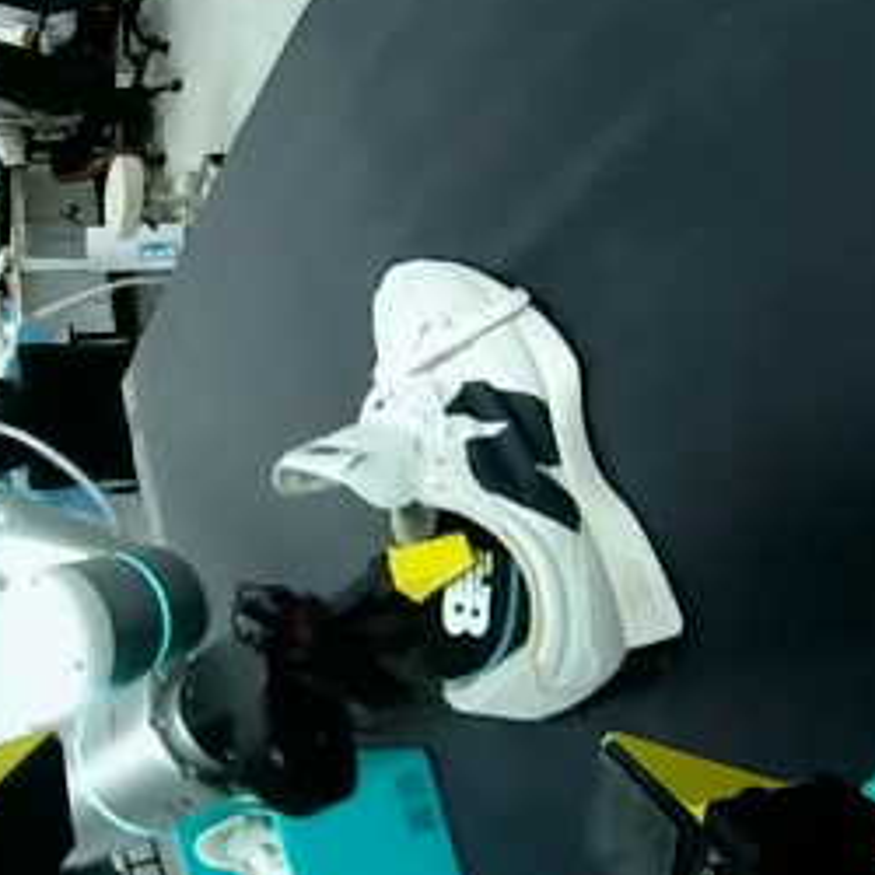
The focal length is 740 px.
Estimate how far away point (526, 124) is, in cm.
40.6
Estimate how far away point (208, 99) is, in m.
2.90
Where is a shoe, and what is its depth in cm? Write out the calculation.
Location: (467, 432)
Edge pixels: (378, 360), (621, 663)
Size in the image = sqrt((621 - 378)**2 + (663 - 360)**2) = 388 px
Physical size ~ 20.5 cm
Depth = focal length * physical size / size in the image = 740 * 20.5 / 388 = 39.1 cm
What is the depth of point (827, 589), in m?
0.27
